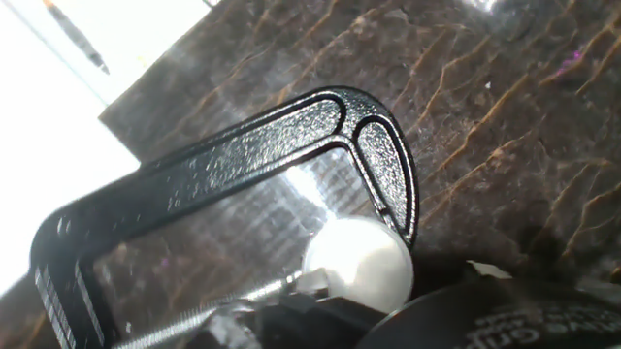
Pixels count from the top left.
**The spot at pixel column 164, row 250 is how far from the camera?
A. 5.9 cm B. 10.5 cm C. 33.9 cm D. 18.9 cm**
C

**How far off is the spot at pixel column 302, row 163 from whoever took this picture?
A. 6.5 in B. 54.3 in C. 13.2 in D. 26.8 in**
C

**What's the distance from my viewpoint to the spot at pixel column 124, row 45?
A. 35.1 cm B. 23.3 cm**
A

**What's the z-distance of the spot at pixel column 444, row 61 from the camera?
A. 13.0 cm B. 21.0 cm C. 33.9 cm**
C

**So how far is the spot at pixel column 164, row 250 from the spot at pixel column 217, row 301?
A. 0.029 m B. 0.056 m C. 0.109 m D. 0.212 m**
B

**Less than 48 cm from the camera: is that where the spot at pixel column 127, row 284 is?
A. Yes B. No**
A

